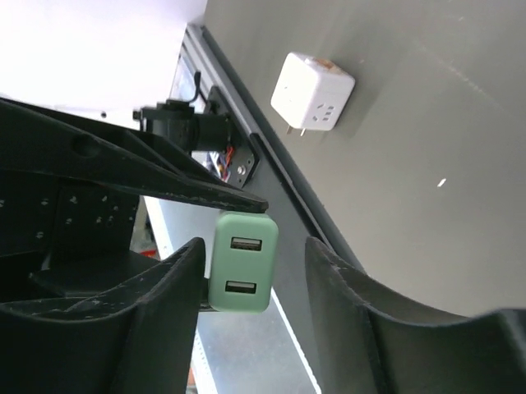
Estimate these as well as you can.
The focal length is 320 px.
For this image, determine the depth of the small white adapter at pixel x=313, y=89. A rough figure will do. 12 inches
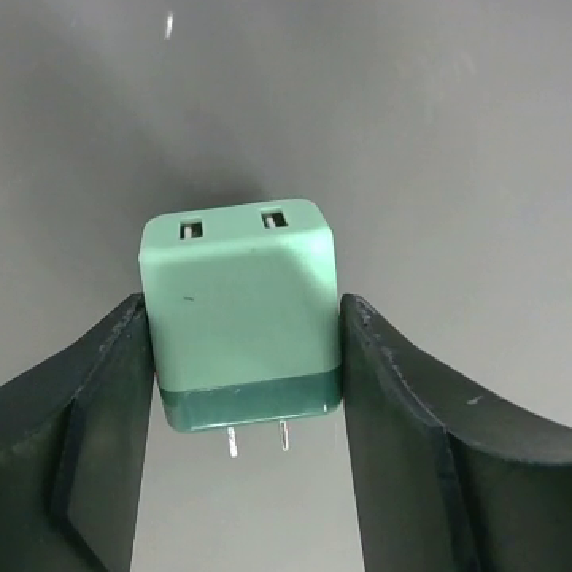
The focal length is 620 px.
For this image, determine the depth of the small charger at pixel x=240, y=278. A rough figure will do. 5 inches
